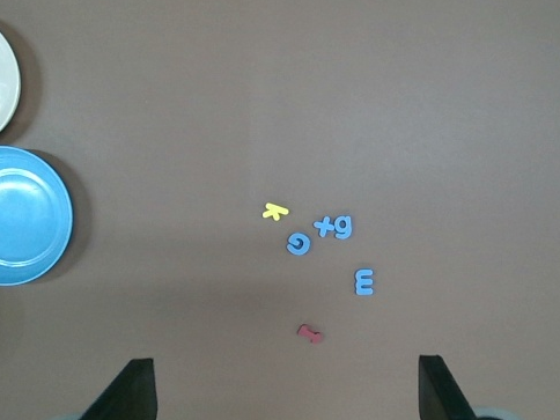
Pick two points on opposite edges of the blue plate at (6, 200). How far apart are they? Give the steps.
Physical size ≈ 19.6 cm
Edge pixels: (8, 147), (8, 285)
Apparent size = 285 - 147 = 138 px
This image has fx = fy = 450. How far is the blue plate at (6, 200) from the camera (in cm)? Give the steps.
Depth = focal length * physical size / apparent size = 450 * 19.6 / 138 = 63.9 cm
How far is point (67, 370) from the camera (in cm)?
66.5
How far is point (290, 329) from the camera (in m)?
0.655
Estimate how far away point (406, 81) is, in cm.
63.1
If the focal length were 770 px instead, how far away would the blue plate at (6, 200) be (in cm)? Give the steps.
Depth = focal length * physical size / apparent size = 770 * 19.6 / 138 = 109.4 cm
